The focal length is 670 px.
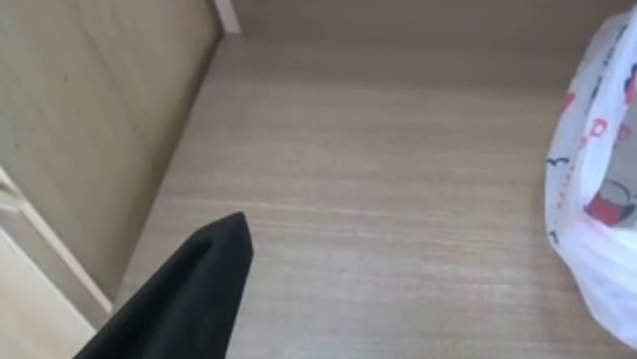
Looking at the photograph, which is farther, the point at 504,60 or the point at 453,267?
the point at 504,60

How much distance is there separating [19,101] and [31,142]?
0.03 metres

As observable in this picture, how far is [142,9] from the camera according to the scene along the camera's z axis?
1.784ft

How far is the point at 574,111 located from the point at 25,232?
0.37 metres

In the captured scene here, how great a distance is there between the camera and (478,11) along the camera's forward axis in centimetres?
63.9

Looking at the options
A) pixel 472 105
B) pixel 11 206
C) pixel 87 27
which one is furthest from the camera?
pixel 472 105

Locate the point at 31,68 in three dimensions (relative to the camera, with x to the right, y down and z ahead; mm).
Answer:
(-161, -61, 438)

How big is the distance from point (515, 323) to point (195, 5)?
1.237 ft

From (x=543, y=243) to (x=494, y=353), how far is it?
9.5cm

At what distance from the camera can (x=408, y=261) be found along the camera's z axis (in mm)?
469

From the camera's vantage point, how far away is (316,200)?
1.694ft

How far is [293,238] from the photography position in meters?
0.50

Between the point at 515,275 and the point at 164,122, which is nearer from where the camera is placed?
the point at 515,275

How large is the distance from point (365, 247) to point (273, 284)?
0.07 metres

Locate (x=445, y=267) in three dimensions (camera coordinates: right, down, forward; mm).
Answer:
(86, 61, 461)

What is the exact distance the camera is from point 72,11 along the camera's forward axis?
1.542 ft

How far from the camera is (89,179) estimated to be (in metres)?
0.49

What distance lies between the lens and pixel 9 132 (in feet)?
1.39

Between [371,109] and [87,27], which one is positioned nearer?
[87,27]

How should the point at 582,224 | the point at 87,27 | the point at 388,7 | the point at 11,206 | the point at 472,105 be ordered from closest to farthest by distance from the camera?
the point at 582,224, the point at 11,206, the point at 87,27, the point at 472,105, the point at 388,7

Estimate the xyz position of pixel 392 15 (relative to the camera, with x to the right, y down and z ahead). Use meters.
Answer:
(0.069, -0.149, 0.648)

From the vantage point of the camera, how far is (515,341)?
0.42m

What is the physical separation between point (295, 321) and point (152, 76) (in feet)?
0.76
